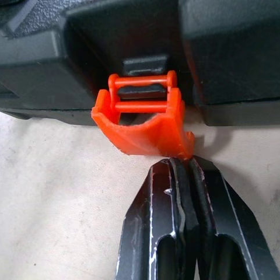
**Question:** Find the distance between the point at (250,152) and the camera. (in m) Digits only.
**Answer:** 0.087

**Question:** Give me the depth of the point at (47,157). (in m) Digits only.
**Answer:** 0.132

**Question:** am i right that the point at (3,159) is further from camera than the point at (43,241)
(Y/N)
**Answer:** Y.

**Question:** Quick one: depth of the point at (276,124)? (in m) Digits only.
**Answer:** 0.079

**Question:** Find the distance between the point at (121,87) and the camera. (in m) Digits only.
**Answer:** 0.076

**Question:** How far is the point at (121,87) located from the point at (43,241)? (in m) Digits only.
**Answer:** 0.085

